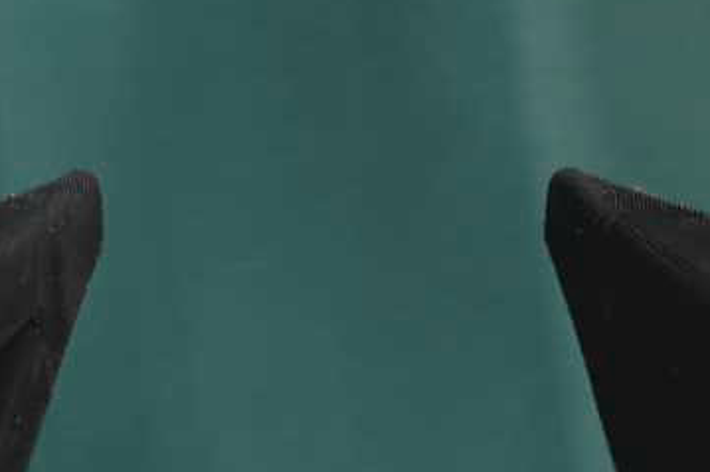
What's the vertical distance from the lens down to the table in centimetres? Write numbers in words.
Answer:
Twenty-four centimetres.
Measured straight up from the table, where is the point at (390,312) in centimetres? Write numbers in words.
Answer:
Zero centimetres.
